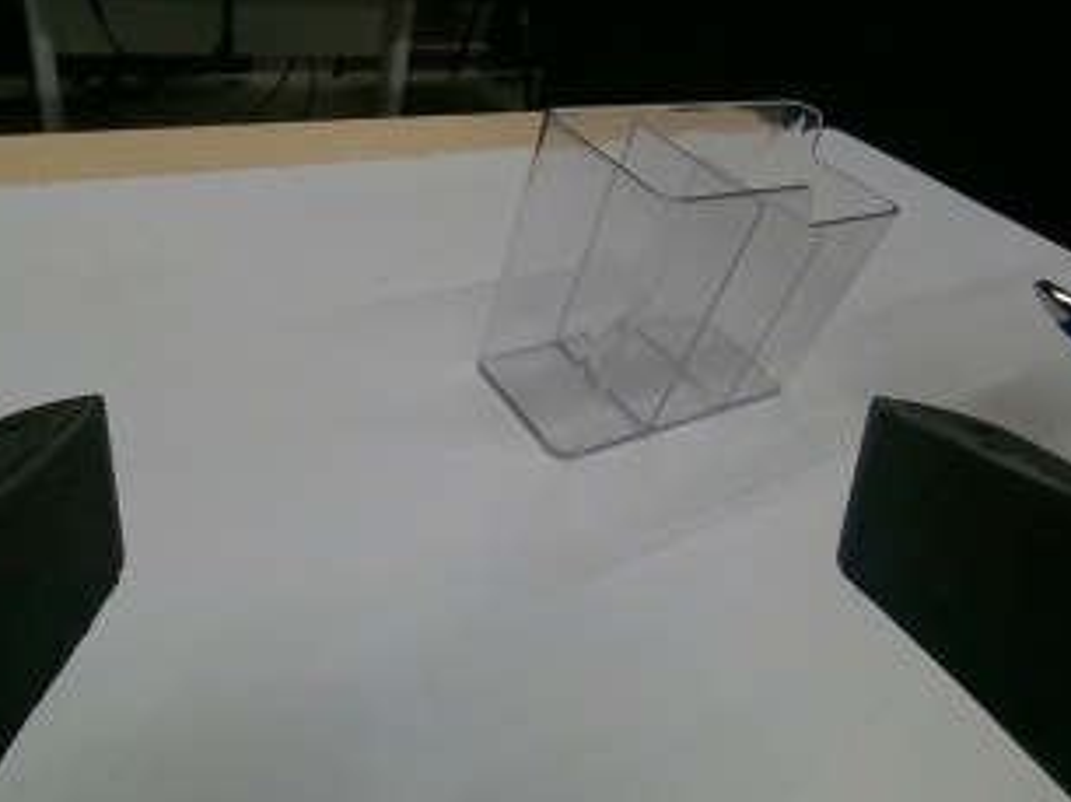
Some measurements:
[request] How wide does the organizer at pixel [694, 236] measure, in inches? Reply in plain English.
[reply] The width of the organizer at pixel [694, 236] is 5.2 in.
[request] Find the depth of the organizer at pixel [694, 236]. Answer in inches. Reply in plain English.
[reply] The camera sees the organizer at pixel [694, 236] at a depth of 8.5 in.
